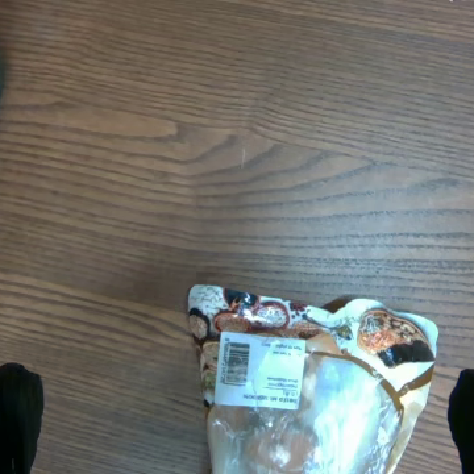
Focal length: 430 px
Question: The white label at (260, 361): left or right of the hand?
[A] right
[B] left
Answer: A

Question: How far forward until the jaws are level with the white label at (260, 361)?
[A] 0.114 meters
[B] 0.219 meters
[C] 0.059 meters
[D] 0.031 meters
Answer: A

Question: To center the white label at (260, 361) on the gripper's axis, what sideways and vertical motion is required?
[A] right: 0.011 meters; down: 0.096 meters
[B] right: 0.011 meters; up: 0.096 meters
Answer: A

